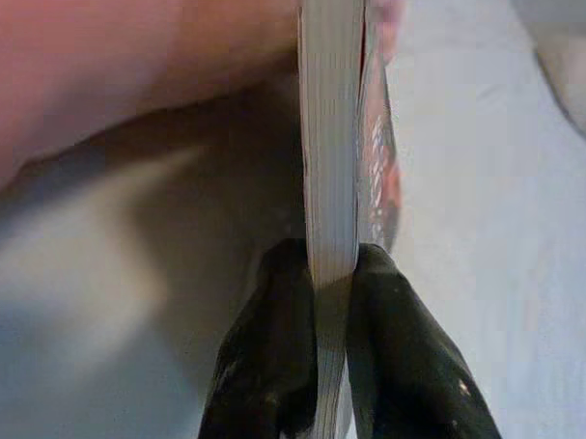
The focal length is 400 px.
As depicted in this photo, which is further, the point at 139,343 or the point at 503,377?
the point at 503,377

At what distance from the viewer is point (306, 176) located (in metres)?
0.08

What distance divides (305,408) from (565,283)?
428mm

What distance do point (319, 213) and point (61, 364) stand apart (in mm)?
97

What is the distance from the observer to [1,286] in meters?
0.12

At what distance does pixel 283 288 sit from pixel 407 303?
0.075ft

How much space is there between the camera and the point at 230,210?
0.17 metres

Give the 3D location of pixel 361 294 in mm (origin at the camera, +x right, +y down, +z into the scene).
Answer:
(13, 15, 76)

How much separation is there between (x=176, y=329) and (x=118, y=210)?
1.90 inches

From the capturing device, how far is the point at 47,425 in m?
0.11

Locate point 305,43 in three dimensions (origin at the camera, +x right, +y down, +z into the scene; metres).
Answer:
(0.002, -0.031, 0.069)

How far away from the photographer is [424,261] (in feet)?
0.82

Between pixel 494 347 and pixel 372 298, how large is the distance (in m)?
0.24

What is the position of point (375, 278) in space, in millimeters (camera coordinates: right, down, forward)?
(16, 12, 77)

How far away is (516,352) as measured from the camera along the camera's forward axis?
0.934 feet

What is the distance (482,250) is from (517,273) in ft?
0.18

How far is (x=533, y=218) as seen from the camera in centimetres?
40.2

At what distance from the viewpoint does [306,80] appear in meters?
0.07

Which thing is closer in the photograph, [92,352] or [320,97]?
[320,97]

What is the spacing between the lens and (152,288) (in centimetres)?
14.2

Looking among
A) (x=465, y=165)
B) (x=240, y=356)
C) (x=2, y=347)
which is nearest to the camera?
(x=240, y=356)

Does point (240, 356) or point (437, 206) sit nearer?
point (240, 356)

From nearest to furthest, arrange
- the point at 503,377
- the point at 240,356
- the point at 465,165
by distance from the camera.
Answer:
the point at 240,356
the point at 503,377
the point at 465,165
